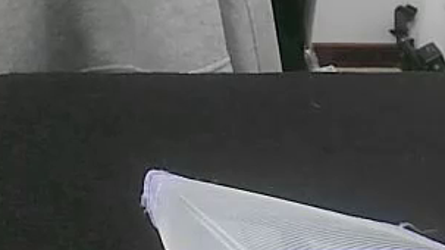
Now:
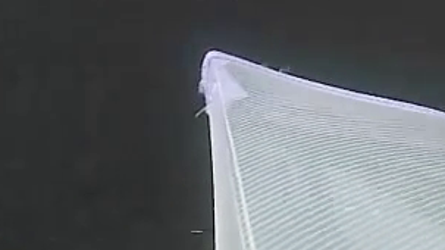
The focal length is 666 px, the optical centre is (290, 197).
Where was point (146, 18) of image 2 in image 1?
[103, 208]
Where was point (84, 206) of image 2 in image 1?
out of view
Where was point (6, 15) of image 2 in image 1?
out of view
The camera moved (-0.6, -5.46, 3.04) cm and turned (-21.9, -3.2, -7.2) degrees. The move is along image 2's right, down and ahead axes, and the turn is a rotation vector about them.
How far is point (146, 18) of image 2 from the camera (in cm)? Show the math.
In image 1: (103, 208)
Lens distortion: small
With the camera's turn undone = (103, 208) rotated by (21.9, 3.2, 7.2) degrees = (147, -79)
Shift in y = -79 − 18 = -97 px
Pixels from centre = -79 − 197 = -276 px
Depth = (focal length × move down − pixels from centre × move ahead) ÷ shift = (666 × (-5.46) − (-276) × 3.04) ÷ (-97) = (-3636.36 − (-839.04)) ÷ (-97) = -2797.32 ÷ (-97) = 28.8 cm
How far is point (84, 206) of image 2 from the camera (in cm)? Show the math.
In image 1: out of view, so can't triangulate
Estimated depth ≈ 24.7 cm
